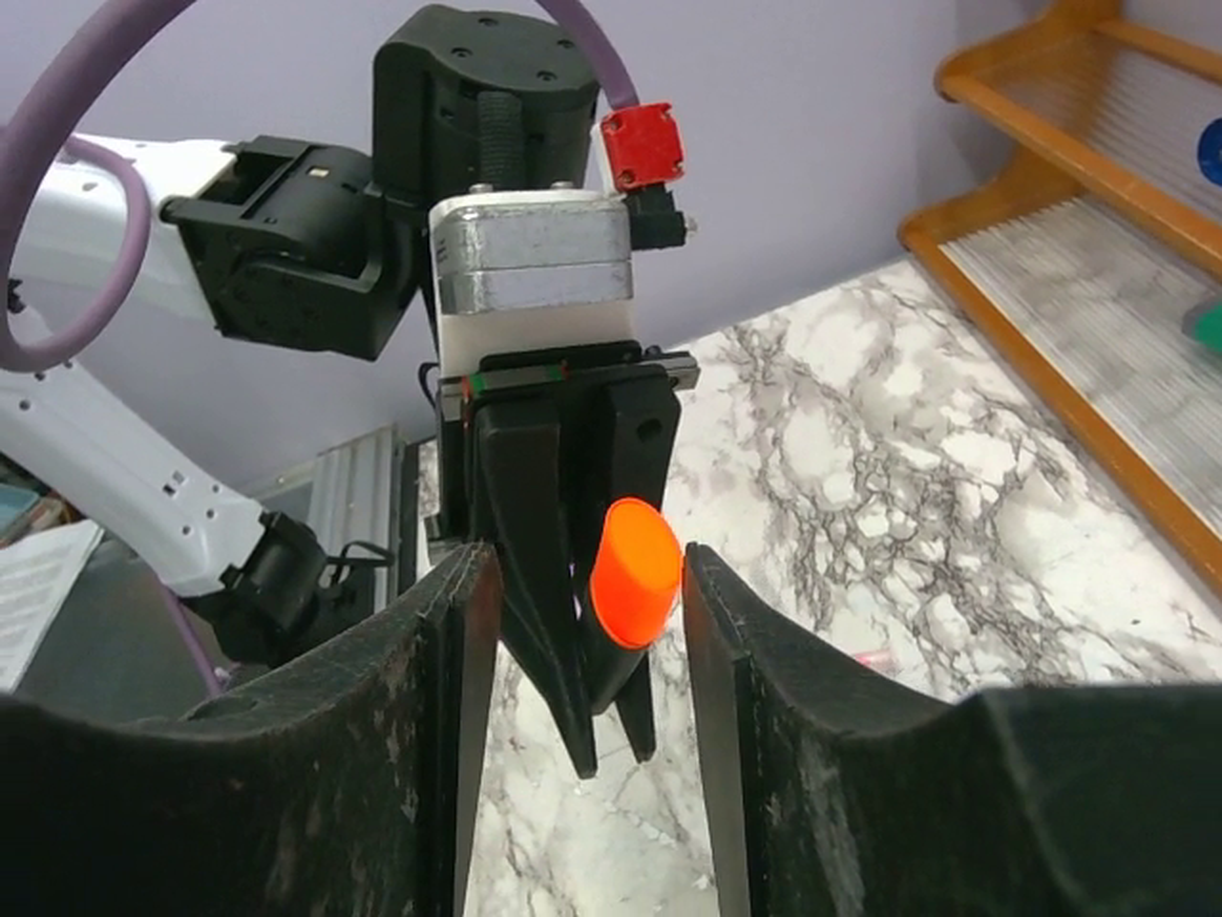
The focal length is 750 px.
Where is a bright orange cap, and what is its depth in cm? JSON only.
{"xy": [638, 564], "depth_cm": 17.7}
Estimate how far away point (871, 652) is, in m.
0.464
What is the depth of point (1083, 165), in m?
0.483
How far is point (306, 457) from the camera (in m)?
0.819
